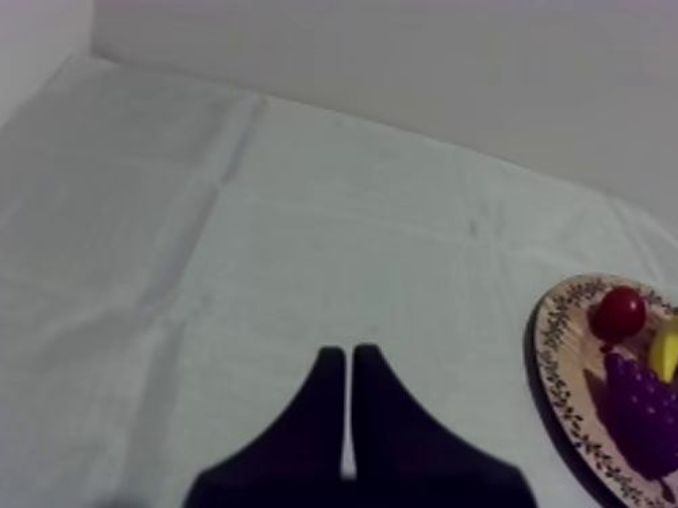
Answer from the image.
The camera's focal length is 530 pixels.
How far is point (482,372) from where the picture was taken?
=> 38.9 centimeters.
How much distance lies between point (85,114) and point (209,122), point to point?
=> 14.3 centimeters.
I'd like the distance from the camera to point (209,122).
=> 56.5 centimeters.
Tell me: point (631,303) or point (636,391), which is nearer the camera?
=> Point (636,391).
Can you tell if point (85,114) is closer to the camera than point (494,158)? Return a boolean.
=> True
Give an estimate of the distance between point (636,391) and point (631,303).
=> 11.5 centimeters.
